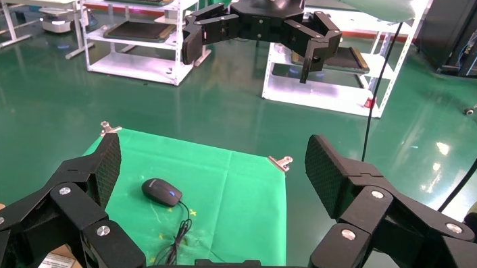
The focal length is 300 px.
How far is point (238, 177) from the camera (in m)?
0.82
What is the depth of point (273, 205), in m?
0.74
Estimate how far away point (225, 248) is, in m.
0.63
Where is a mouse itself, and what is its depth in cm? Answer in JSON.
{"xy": [159, 190], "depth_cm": 72.9}
